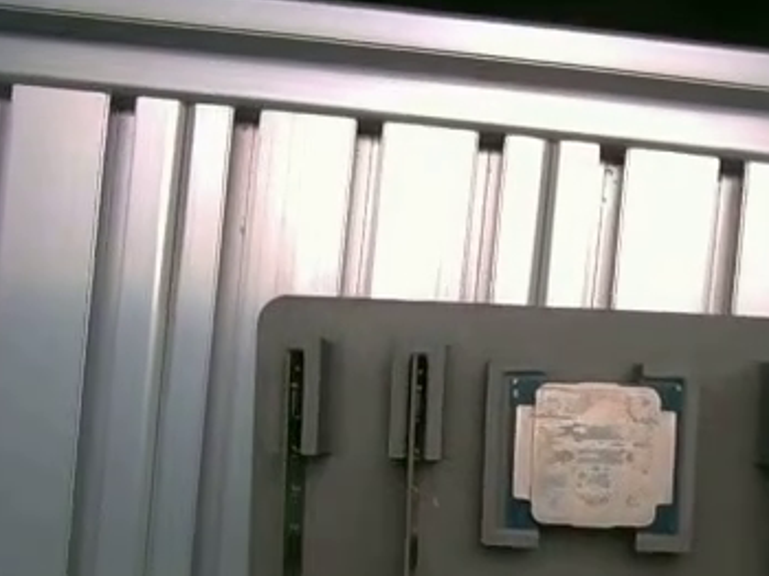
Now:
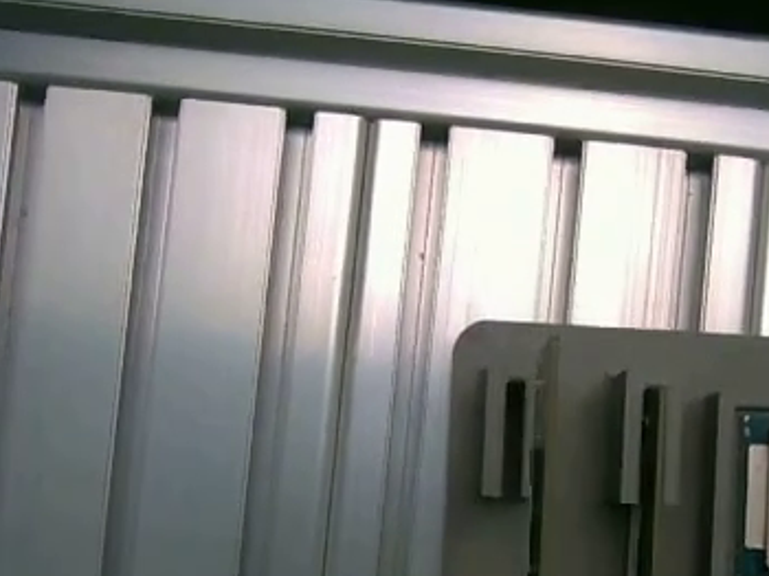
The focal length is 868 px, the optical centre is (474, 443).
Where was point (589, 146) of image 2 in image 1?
[389, 126]
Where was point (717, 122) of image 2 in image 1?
[506, 104]
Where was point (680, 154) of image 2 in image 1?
[472, 134]
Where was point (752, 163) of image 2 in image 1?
[540, 142]
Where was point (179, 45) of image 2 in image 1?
[11, 32]
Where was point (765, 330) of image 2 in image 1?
[549, 297]
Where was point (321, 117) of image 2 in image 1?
[142, 101]
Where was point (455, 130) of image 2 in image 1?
[266, 113]
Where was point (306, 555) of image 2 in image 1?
[131, 501]
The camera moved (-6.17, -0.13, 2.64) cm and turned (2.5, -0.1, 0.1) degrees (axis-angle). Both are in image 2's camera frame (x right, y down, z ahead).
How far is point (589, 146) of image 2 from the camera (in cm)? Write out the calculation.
Same point in image 1: (389, 126)
Lens distortion: small
Corrected for the turn = (389, 126) rotated by (-2.5, 0.1, -0.1) degrees = (391, 168)
Shift in x = 391 - 589 = -198 px
Pixels from centre = 391 - 474 = -83 px
Depth = (focal length × move right - pixels from centre × move ahead) / shift = (868 × (-6.17) - (-83) × 2.64) / (-198) = (-5355.56 - (-219.12)) / (-198) = -5136.44 / (-198) = 25.9 cm
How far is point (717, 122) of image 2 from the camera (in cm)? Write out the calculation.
Same point in image 1: (506, 104)
Lens distortion: small
Corrected for the turn = (506, 104) rotated by (-2.5, 0.1, -0.1) degrees = (506, 147)
Shift in x = 506 - 717 = -211 px
Pixels from centre = 506 - 474 = 32 px
Depth = (focal length × move right - pixels from centre × move ahead) / shift = (868 × (-6.17) - 32 × 2.64) / (-211) = (-5355.56 - 84.48) / (-211) = -5440.04 / (-211) = 25.8 cm
